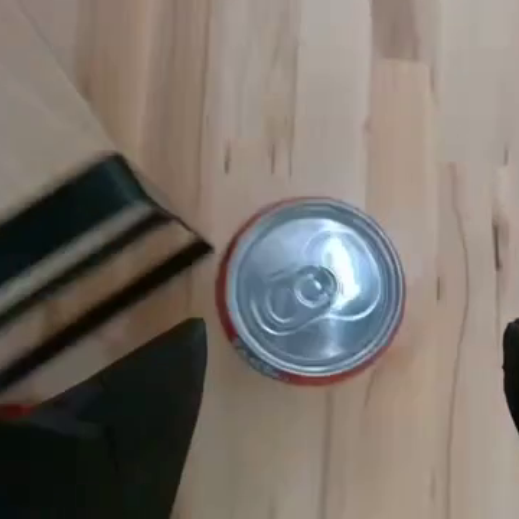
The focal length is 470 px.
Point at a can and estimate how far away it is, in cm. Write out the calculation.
Pixel: (312, 290)
Edges: (216, 291), (404, 291)
Span in the image = 404 - 216 = 188 px
True span ≈ 5.7 cm
Distance = focal length × true span / span in the image = 470 × 5.7 / 188 = 14.2 cm
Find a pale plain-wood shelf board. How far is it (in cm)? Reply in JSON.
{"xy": [500, 120], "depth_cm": 27.7}
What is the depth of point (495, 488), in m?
0.25
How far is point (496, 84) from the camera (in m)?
0.28
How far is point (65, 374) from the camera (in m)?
0.24
